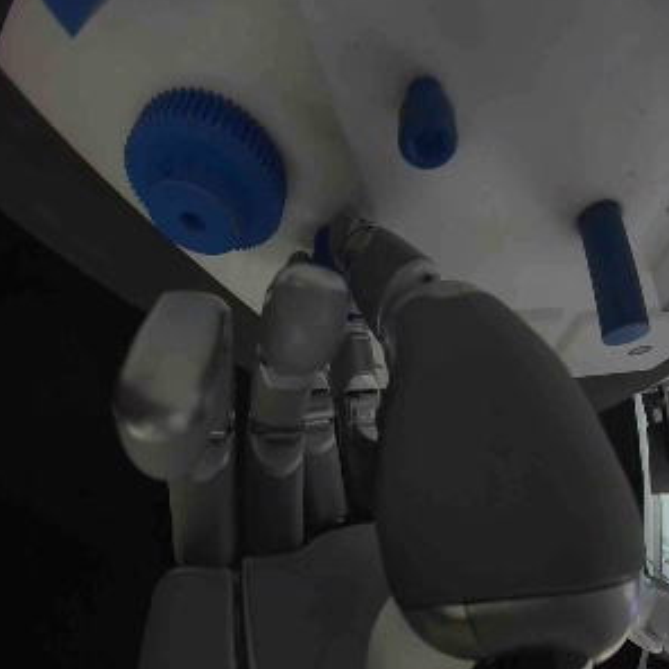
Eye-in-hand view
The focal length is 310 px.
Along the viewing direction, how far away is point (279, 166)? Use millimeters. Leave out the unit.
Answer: 102
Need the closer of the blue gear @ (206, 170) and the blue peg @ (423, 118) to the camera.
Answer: blue peg
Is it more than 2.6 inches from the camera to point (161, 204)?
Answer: Yes.
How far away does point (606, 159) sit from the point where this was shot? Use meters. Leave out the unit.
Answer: 0.059
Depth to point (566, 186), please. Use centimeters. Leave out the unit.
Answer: 7.2
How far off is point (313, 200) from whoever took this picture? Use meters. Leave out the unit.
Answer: 0.119
